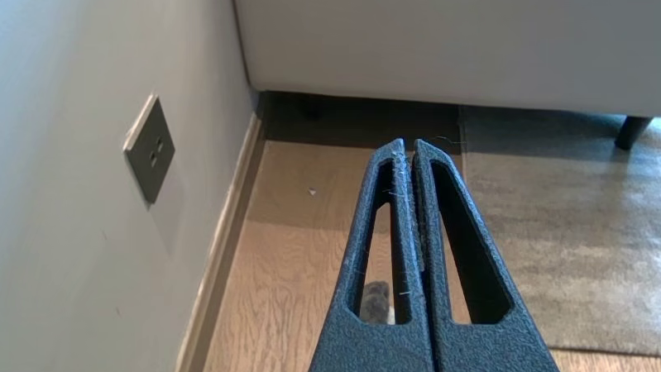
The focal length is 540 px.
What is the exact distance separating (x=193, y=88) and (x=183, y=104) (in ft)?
0.15

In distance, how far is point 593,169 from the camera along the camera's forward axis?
103.6 centimetres

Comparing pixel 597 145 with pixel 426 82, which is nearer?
pixel 426 82

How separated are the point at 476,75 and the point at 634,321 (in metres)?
0.47

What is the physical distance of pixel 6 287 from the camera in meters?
0.38

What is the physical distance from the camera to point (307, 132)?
112.2 cm

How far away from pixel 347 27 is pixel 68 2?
509mm

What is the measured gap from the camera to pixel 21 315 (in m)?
0.40

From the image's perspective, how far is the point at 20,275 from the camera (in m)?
0.40

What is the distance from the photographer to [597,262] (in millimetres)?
895

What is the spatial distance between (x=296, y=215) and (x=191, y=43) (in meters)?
0.39

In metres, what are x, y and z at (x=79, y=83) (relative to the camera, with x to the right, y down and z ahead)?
(-0.203, -0.083, 0.451)

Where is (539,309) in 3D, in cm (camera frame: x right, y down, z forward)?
(33.4, 19.8, 84.1)

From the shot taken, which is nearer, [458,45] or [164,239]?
[164,239]

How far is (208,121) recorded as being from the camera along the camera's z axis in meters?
0.79

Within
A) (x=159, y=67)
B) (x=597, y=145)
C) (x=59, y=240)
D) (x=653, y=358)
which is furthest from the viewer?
(x=597, y=145)

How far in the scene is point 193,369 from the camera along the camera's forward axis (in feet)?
2.46

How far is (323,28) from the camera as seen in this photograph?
0.88m

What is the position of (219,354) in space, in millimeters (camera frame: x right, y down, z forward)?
(-164, 251, 811)

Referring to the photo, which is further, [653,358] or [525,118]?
[525,118]

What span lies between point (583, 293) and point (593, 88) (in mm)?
347

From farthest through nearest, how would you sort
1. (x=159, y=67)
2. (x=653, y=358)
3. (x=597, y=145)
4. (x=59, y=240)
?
(x=597, y=145) → (x=653, y=358) → (x=159, y=67) → (x=59, y=240)

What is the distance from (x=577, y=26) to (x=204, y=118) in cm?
58.2
